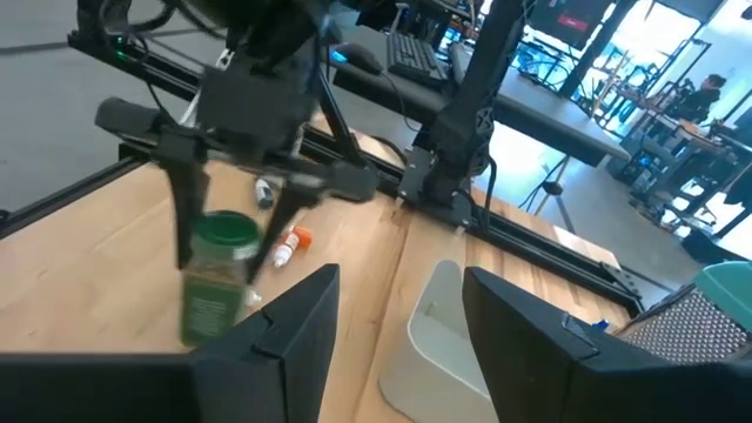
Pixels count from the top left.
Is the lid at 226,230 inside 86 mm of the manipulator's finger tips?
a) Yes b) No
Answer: b
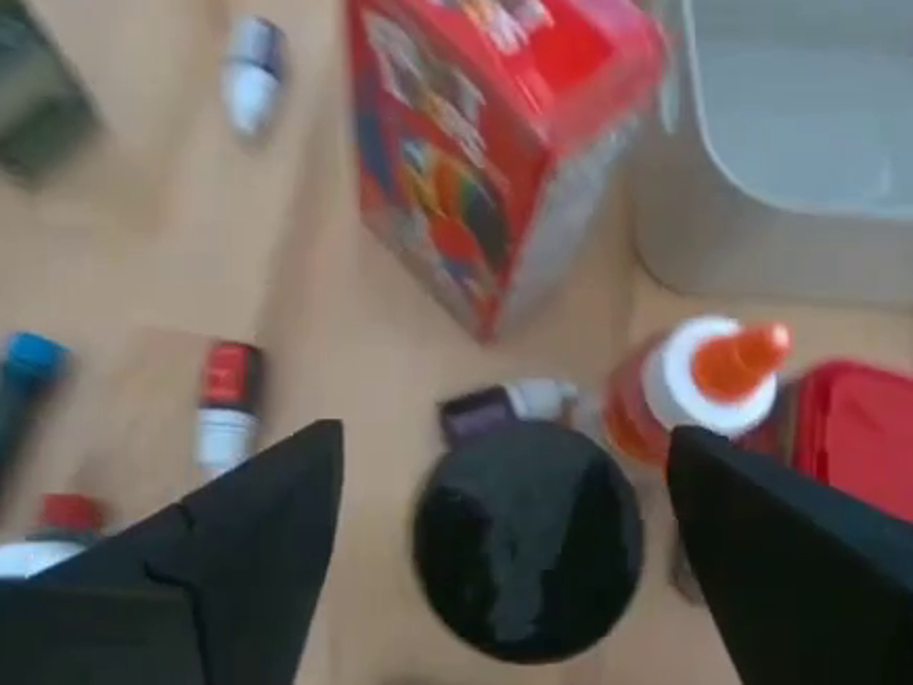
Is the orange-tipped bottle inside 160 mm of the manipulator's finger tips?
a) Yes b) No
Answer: a
